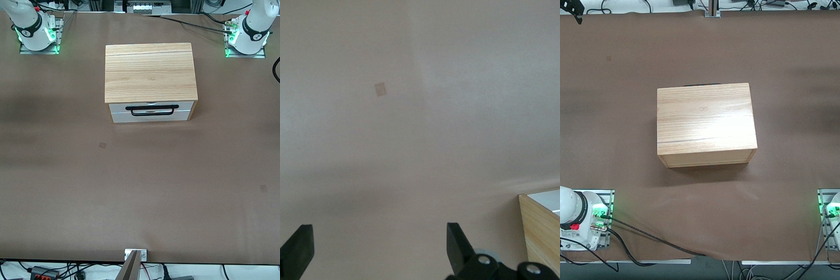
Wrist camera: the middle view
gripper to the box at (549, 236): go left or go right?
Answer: right
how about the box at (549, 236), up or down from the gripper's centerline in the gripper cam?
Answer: down
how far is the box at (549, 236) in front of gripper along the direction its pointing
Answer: 25.4 centimeters
